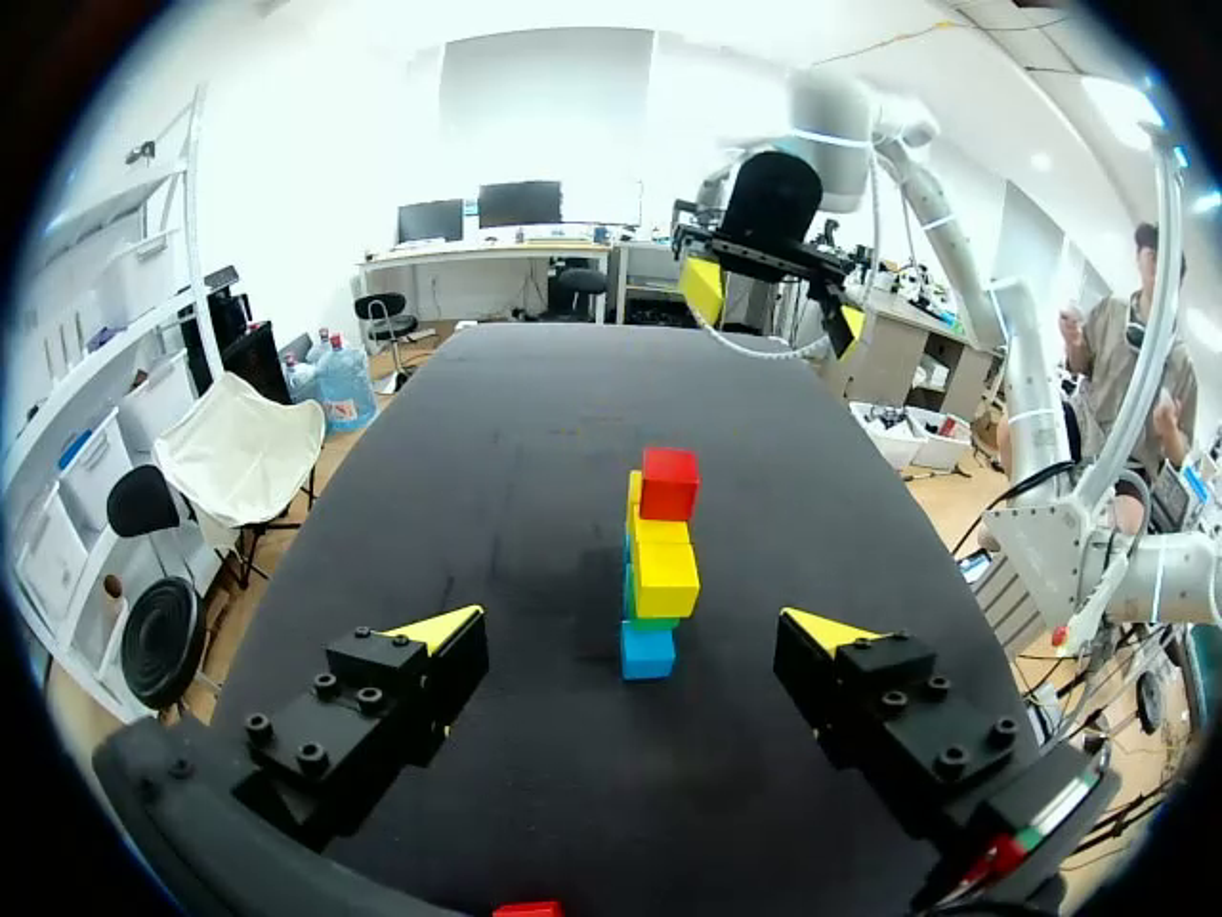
- I'm curious how wide the yellow cube near x=663, y=568 is. Round it.
- 3 cm
- Longest visible extent of the red cube near x=673, y=469? Round it.
- 4 cm
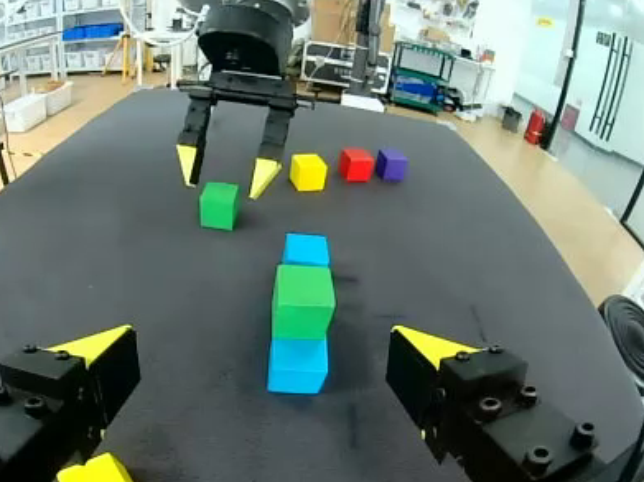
- I'm curious how wide the green cube near x=303, y=295 is. Round it.
- 3 cm
